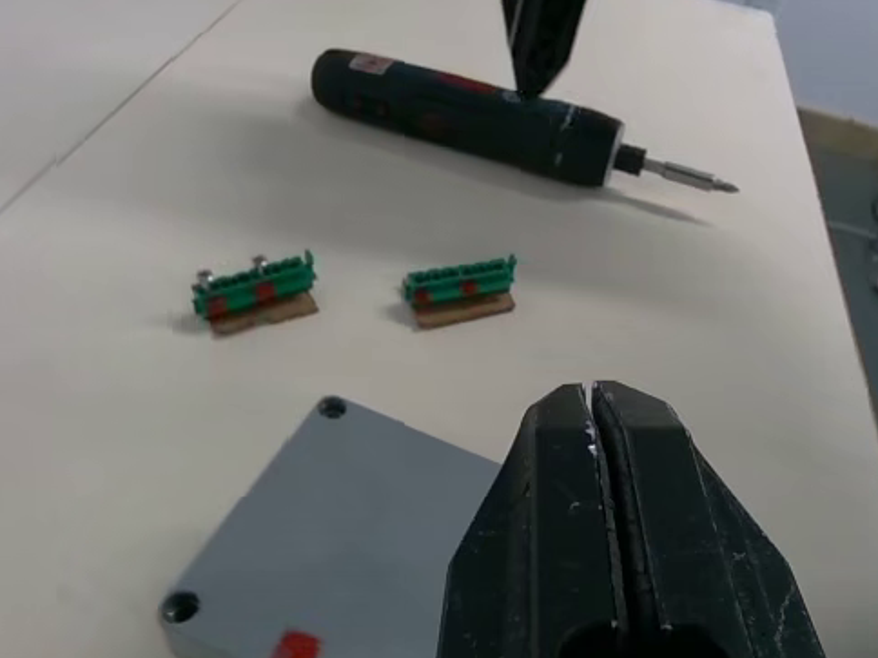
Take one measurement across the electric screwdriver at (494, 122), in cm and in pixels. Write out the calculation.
Real size: about 24.3 cm
Opposite edges: (312, 70), (734, 190)
Size in pixels = sqrt((734 - 312)^2 + (190 - 70)^2) = 439 px
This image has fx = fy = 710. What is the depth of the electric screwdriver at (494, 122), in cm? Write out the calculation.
Distance = focal length * real size / size in pixels = 710 * 24.3 / 439 = 39.3 cm
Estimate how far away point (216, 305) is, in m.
0.270
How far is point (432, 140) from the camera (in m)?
0.384
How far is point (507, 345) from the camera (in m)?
0.294
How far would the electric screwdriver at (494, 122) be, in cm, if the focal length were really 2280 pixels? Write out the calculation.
Distance = focal length * real size / size in pixels = 2280 * 24.3 / 439 = 126.2 cm
